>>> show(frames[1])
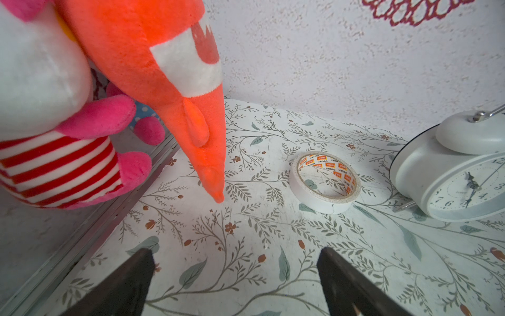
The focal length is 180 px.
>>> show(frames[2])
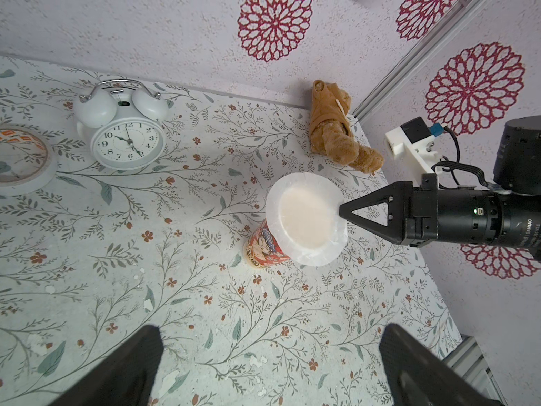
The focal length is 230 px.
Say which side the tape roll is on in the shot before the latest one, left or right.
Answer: right
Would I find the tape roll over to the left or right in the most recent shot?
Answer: left
